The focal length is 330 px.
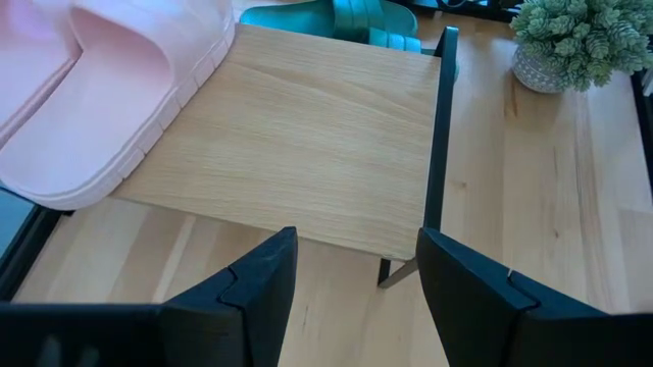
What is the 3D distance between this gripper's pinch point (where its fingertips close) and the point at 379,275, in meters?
0.274

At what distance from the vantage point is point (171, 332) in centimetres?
3.6

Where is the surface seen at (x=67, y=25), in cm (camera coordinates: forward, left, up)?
(25.5, 20.5, 12.6)

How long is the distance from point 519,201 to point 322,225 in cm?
29.1

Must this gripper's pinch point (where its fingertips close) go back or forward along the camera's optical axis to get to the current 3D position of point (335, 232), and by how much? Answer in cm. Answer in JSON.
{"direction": "forward", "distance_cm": 12.7}

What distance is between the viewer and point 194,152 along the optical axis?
0.871ft

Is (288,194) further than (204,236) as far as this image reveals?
No

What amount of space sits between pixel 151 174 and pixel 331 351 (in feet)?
0.787

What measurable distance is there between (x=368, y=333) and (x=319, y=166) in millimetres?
195

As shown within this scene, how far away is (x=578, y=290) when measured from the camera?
0.363 meters

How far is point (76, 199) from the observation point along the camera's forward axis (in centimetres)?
22.3

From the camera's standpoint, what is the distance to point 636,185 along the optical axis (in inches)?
16.33

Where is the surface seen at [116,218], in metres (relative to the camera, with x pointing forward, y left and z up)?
(0.390, 0.253, -0.038)

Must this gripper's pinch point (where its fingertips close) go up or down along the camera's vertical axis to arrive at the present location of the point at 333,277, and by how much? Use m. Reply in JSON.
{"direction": "down", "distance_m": 0.082}

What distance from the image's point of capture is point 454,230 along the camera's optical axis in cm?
39.0

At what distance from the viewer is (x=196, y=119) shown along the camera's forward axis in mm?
279

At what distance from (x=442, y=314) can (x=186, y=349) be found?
70mm

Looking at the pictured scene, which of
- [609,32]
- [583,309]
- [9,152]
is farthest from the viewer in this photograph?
[609,32]

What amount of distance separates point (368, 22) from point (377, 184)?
0.298 meters

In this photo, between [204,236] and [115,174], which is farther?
[204,236]

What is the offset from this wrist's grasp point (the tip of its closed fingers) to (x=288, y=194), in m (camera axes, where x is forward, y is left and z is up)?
(0.141, 0.042, 0.014)

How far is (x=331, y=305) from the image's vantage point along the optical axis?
35.5cm

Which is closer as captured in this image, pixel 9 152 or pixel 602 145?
pixel 9 152

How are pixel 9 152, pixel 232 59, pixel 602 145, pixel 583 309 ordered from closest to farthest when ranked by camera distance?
pixel 583 309 < pixel 9 152 < pixel 232 59 < pixel 602 145

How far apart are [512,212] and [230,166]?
0.335 m

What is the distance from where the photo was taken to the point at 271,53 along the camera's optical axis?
1.016ft

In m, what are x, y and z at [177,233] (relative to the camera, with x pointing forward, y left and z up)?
(0.384, 0.178, -0.055)
